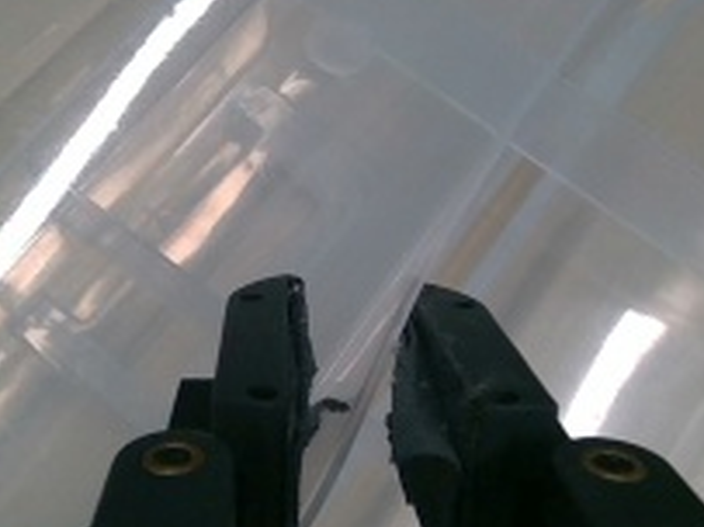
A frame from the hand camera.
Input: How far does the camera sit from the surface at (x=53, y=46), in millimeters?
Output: 307 millimeters
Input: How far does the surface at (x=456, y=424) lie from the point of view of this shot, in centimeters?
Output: 8.2 centimeters
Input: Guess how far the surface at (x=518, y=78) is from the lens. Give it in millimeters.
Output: 332 millimeters
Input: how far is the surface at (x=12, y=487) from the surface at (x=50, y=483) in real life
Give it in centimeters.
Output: 1.2 centimeters
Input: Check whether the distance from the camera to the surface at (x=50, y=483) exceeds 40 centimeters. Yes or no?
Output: no
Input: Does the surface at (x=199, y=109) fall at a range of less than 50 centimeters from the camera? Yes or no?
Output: yes
